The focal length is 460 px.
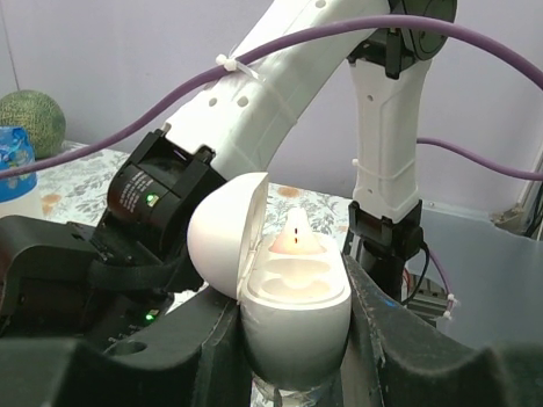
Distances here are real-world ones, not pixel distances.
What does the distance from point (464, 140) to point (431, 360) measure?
2.607ft

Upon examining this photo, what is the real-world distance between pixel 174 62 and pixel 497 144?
602 mm

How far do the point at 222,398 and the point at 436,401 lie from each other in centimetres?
5.1

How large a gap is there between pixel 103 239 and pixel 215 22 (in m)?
0.62

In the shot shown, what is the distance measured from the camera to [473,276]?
2.184 feet

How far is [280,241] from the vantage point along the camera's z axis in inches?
4.74

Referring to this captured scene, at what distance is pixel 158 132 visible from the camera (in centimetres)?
30.9

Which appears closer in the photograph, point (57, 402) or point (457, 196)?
point (57, 402)

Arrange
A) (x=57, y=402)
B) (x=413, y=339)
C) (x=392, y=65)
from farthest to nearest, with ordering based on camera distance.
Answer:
1. (x=392, y=65)
2. (x=413, y=339)
3. (x=57, y=402)

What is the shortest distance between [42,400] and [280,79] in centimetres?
28.3

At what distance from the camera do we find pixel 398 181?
0.49 m

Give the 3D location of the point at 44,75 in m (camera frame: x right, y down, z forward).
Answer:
(-0.459, -0.259, 0.951)

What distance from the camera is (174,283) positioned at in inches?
10.81

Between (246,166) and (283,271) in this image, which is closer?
(283,271)

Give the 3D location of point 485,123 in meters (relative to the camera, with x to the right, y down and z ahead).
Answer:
(0.368, -0.138, 0.759)

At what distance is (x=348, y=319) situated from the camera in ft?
0.33

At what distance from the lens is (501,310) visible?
603mm

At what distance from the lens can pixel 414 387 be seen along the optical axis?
4.4 centimetres

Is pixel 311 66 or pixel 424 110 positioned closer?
pixel 311 66

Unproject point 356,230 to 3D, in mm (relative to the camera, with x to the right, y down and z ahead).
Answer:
(108, 34, 569)

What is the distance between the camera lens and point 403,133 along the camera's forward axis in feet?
1.47

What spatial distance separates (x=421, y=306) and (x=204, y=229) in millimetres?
537

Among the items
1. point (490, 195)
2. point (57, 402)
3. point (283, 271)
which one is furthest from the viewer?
point (490, 195)
